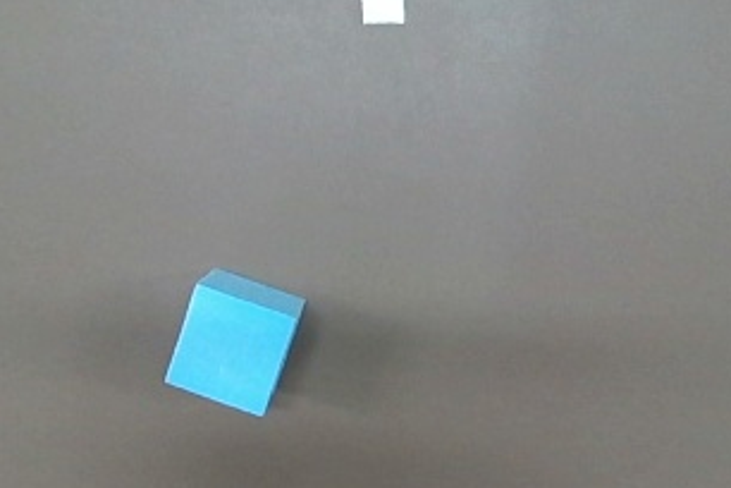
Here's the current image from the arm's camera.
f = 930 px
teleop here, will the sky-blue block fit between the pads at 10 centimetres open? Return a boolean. true
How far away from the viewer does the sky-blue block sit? around 51.3 centimetres
